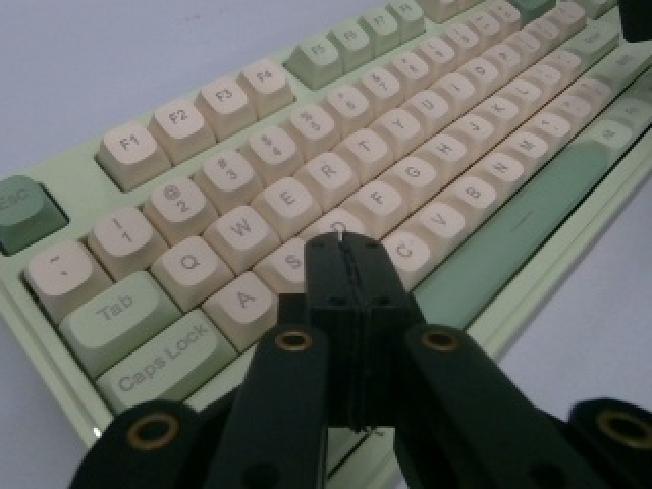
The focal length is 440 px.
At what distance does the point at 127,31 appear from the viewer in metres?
0.23

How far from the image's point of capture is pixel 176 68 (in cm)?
22.2

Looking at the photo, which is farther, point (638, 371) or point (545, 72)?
point (545, 72)

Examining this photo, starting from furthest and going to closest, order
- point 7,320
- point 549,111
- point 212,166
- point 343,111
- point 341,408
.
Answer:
point 549,111 > point 343,111 > point 212,166 > point 7,320 > point 341,408

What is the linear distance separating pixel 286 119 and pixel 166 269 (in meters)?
0.07

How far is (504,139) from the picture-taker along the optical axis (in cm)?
18.4

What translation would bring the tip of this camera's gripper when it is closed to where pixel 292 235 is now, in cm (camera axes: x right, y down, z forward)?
(-1.2, -1.1, 2.8)

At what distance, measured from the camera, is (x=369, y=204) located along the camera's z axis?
146 mm

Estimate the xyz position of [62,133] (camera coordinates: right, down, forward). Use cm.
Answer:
(-11.7, -4.9, 18.8)

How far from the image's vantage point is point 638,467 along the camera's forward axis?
2.07 inches

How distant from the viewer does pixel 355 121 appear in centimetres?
16.7

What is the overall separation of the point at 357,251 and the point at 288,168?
0.238 ft

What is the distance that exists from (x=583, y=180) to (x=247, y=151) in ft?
0.41

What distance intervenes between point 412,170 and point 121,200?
0.10 meters

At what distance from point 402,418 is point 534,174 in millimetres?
137

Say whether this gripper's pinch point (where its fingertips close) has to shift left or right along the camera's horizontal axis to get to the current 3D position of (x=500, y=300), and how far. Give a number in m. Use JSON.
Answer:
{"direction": "right", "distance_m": 0.052}

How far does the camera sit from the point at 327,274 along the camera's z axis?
3.20 inches

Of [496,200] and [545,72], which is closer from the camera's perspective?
[496,200]

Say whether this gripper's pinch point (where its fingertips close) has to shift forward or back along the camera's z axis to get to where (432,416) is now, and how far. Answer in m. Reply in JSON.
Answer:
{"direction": "back", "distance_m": 0.055}

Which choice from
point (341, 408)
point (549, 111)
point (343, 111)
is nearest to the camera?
point (341, 408)

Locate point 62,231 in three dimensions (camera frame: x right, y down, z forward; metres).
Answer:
(-0.079, -0.004, 0.127)

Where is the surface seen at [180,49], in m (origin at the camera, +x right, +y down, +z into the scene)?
(-0.078, -0.104, 0.231)

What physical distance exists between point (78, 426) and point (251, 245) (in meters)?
0.07

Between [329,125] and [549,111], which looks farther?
[549,111]

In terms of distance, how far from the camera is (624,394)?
0.15m

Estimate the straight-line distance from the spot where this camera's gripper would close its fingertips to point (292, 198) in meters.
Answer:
0.04

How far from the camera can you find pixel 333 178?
0.15m
